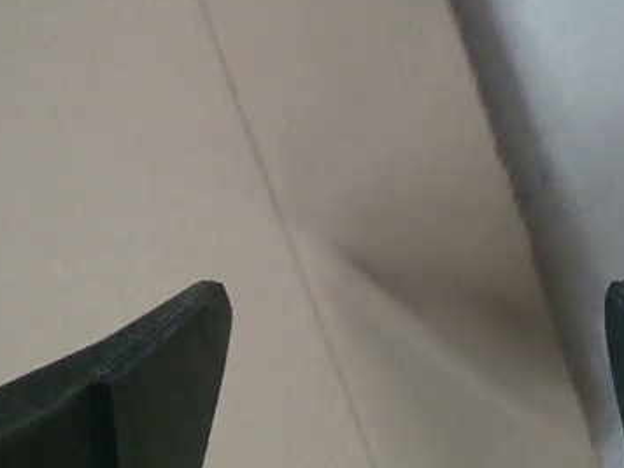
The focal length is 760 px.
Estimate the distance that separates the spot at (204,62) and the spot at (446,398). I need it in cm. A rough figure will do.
10 cm
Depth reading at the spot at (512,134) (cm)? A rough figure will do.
15 cm
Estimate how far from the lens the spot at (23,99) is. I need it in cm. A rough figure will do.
21 cm
